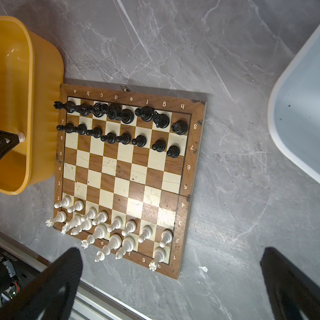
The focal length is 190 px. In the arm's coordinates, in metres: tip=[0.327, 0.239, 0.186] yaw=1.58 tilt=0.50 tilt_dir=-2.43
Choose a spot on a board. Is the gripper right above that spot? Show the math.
Board: at (124, 174)
Going straight down, the gripper lands at: (211, 179)
Gap right in the picture ≈ -0.126 m
Gap up in the picture ≈ 0.001 m
Picture right, in the arm's axes = (cos(yaw), sin(yaw)) = (cos(1.58), sin(1.58)) = (-0.009, 1.000)
Picture up, in the arm's axes = (-sin(yaw), cos(yaw)) = (-1.000, -0.009)
Move = gap right × picture right + gap up × picture up = -0.126 × (-0.009, 1.000) + 0.001 × (-1.000, -0.009) = (0.000, -0.126) m
Target = tip + move = (0.327, 0.239) + (0.000, -0.126) = (0.327, 0.113) m
Distance to move = √(0.000² + (-0.126)²) = 0.126 m
Lined up (within 0.02 m)? 0.126 ≥ 0.02, so no
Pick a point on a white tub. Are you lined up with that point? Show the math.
White tub: at (282, 85)
Going straight down, the gripper lands at: (211, 179)
Gap right in the picture ≈ 0.068 m
Gap up in the picture ≈ 0.097 m
Picture right, in the arm's axes = (cos(yaw), sin(yaw)) = (cos(1.58), sin(1.58)) = (-0.009, 1.000)
Picture up, in the arm's axes = (-sin(yaw), cos(yaw)) = (-1.000, -0.009)
Move = gap right × picture right + gap up × picture up = 0.068 × (-0.009, 1.000) + 0.097 × (-1.000, -0.009) = (-0.098, 0.067) m
Target = tip + move = (0.327, 0.239) + (-0.098, 0.067) = (0.229, 0.306) m
Distance to move = √((-0.098)² + 0.067²) = 0.119 m
Lined up (within 0.02 m)? 0.119 ≥ 0.02, so no
